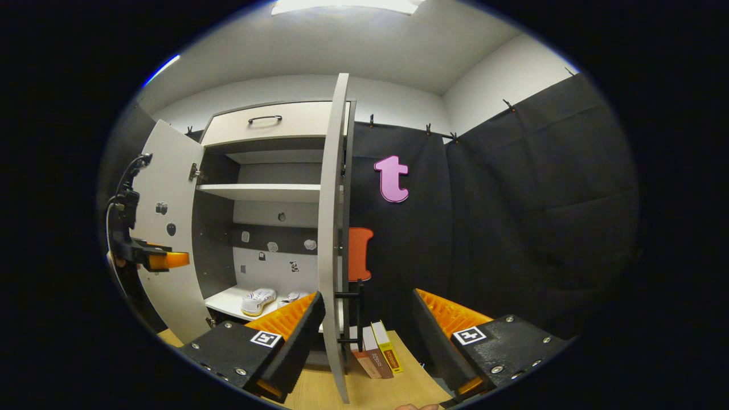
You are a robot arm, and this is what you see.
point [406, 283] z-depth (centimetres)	78
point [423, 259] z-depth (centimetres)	81
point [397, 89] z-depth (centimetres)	116
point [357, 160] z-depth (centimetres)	81
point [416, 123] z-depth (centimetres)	113
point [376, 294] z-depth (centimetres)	75
